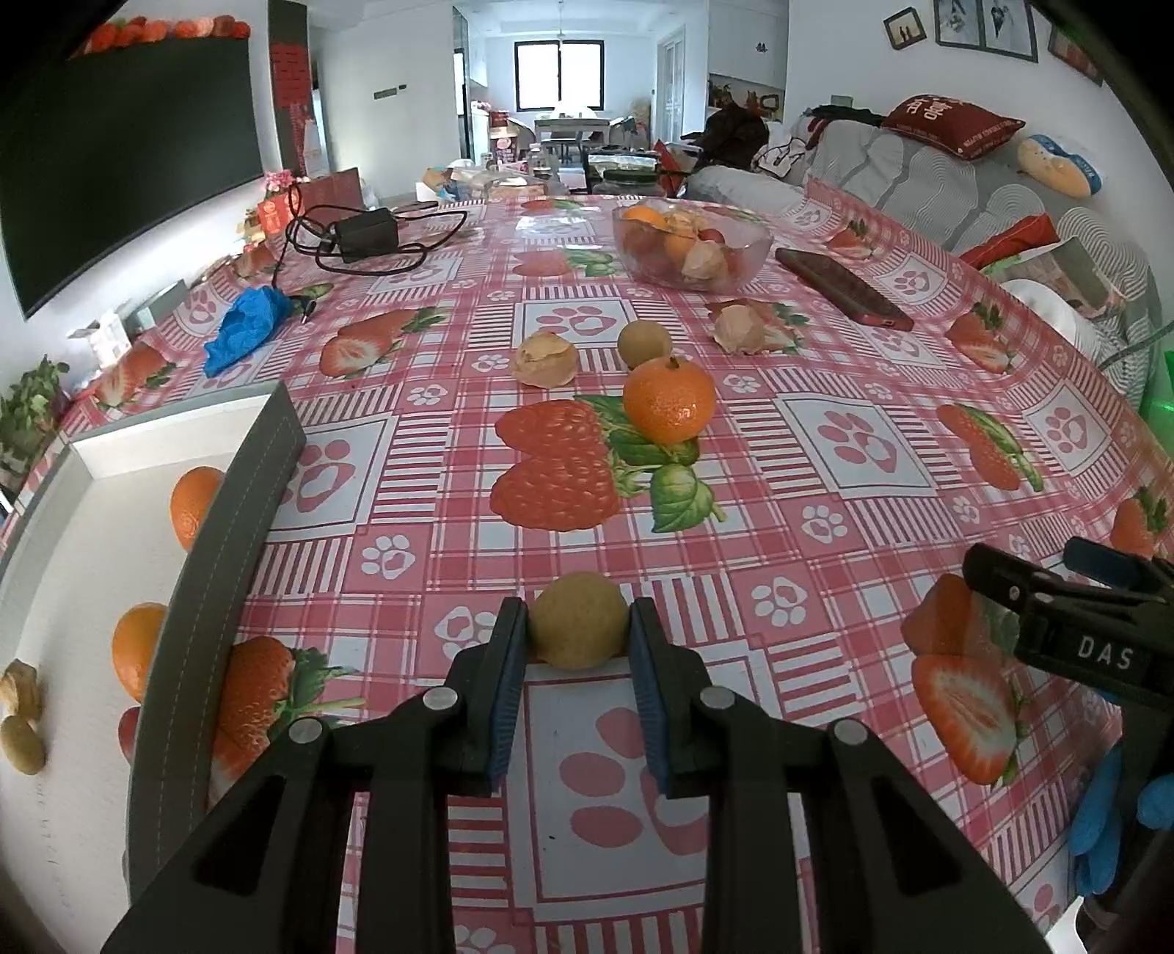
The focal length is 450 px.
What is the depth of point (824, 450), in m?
0.178
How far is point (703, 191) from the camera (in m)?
1.901
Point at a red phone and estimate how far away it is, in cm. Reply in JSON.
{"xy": [845, 289], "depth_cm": 31.4}
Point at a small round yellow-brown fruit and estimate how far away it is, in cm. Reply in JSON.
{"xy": [580, 614], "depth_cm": 10.7}
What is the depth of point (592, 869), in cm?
8.1
